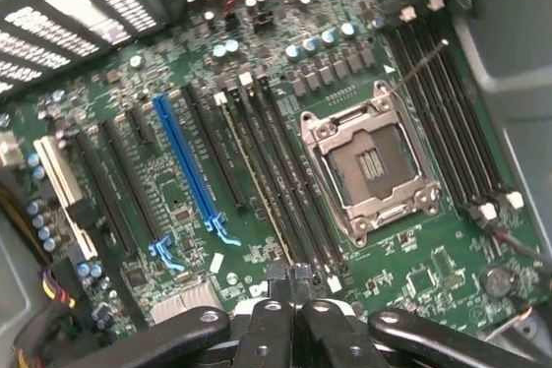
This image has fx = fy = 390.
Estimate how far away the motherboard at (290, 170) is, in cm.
27.2
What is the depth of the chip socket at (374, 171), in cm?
26.8
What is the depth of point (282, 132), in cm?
26.5
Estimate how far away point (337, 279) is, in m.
0.259
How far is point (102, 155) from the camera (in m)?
0.269
